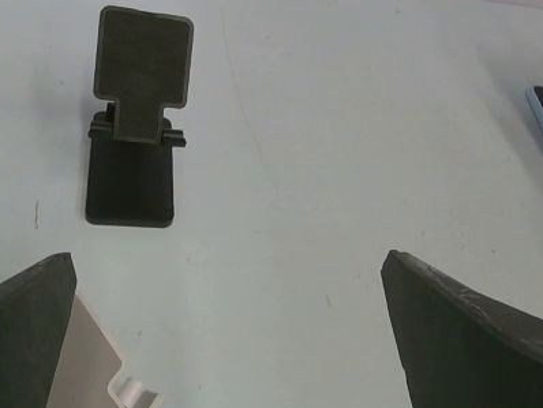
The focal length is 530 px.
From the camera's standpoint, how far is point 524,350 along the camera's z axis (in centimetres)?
8.3

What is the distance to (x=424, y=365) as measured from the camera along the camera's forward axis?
0.122 m

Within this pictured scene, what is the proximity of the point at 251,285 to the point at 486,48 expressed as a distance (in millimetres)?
501

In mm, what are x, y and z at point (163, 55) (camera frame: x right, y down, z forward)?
(-79, -108, 380)

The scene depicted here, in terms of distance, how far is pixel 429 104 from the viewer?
615 millimetres

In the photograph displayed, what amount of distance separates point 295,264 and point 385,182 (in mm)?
141

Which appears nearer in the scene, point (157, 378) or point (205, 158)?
point (157, 378)

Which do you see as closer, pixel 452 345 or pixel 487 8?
pixel 452 345

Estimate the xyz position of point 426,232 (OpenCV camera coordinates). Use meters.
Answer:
(0.143, 0.026, 0.506)

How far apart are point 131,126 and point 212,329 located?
160 millimetres

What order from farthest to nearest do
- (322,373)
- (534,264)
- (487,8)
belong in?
(487,8), (534,264), (322,373)

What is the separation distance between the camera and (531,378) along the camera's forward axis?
3.16 inches

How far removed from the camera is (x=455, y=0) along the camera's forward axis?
766 mm

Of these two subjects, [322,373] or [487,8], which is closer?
[322,373]

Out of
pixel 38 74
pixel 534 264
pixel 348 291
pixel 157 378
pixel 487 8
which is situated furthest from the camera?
pixel 487 8

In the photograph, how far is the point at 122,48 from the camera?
370mm

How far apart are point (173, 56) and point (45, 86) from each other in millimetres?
162

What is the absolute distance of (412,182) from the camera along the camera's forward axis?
1.762 ft

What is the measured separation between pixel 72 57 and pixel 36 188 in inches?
6.19

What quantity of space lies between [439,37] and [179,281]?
1.637 feet

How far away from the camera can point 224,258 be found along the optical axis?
427 mm

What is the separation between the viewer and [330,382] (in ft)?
1.302

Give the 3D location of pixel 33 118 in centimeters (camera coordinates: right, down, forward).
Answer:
(-20.7, -7.5, 44.8)
